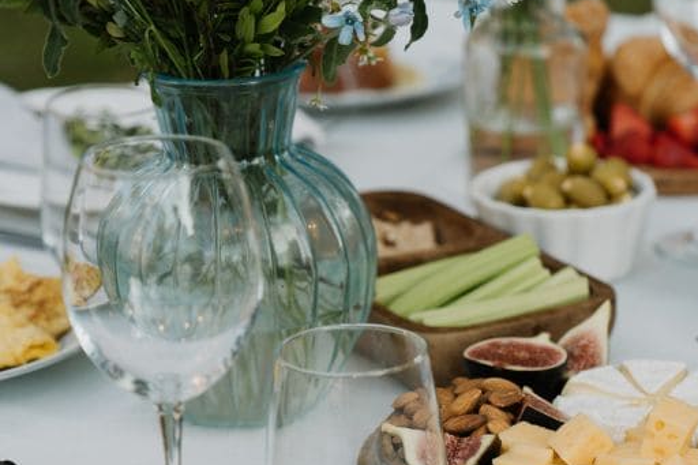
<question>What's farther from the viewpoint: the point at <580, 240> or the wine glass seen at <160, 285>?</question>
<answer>The point at <580, 240></answer>
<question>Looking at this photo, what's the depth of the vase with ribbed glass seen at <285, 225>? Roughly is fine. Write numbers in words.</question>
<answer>Four feet</answer>
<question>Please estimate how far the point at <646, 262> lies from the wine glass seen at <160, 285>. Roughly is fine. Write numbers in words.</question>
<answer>Two feet</answer>
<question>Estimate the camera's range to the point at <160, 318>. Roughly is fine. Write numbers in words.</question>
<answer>Four feet</answer>
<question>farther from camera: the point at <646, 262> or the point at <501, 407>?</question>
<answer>The point at <646, 262></answer>
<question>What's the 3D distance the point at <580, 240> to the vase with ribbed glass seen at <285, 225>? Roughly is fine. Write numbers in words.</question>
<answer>One foot</answer>
